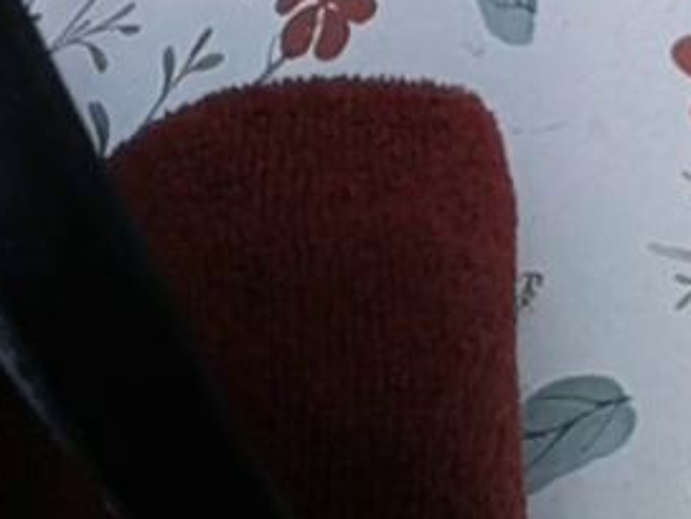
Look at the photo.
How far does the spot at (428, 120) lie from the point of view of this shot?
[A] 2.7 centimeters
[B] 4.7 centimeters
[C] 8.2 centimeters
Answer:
C
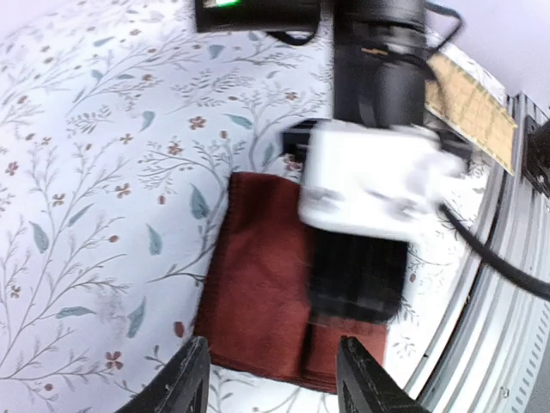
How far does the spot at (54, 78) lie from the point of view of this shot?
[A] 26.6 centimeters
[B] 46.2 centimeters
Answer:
A
